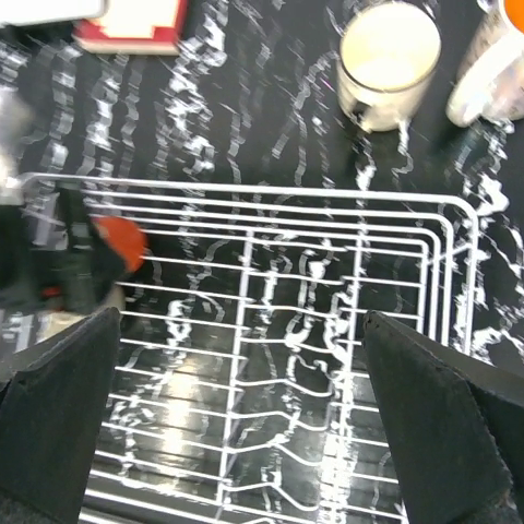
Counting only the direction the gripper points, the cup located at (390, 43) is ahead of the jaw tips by 329 millimeters.
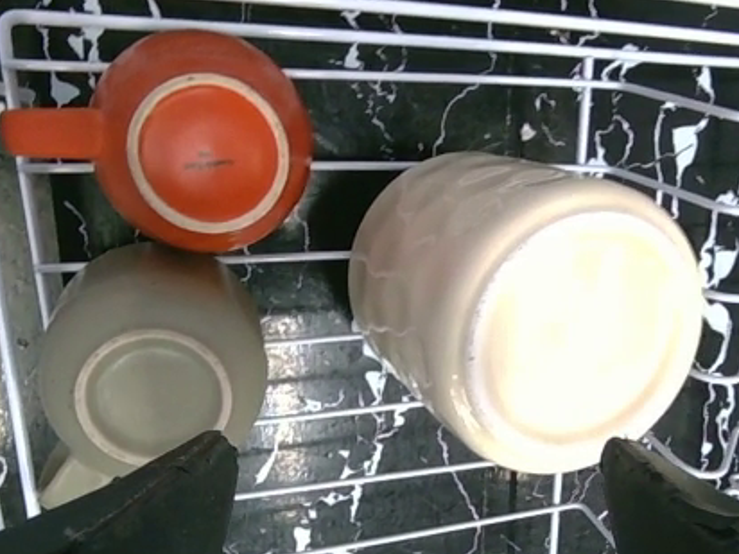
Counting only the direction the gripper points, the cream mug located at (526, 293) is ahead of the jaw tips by 45 millimeters.
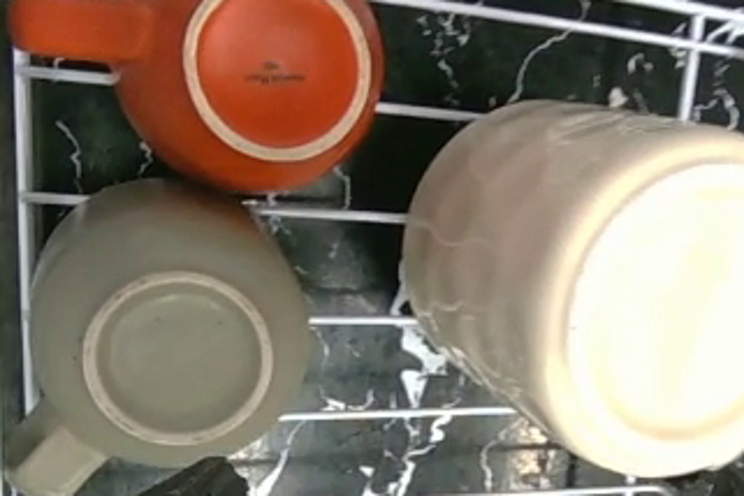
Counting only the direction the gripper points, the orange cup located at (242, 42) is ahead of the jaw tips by 85 millimeters.
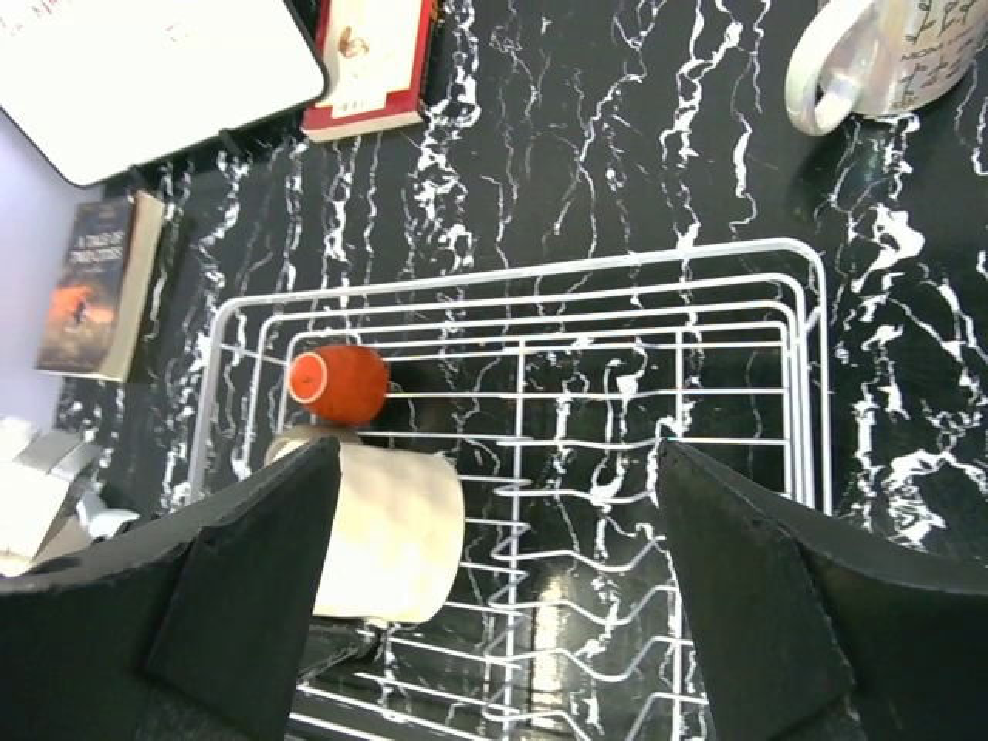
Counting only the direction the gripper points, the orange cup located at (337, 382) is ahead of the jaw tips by 196 millimeters.
